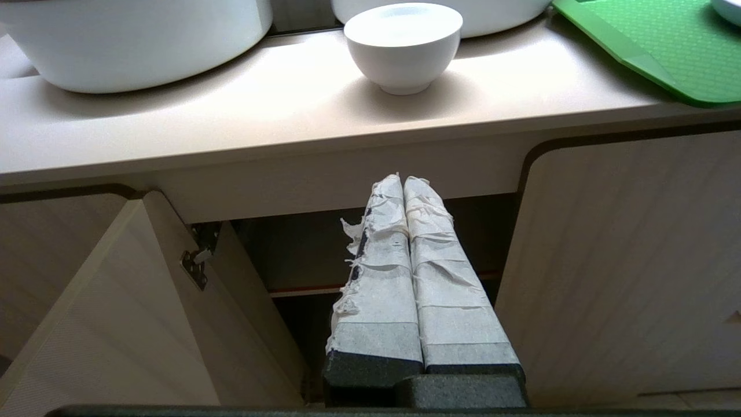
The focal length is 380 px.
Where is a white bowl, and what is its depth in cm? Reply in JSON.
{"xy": [407, 22], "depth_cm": 39.4}
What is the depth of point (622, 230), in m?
0.46
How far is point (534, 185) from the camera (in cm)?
39.6
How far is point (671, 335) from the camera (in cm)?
68.6
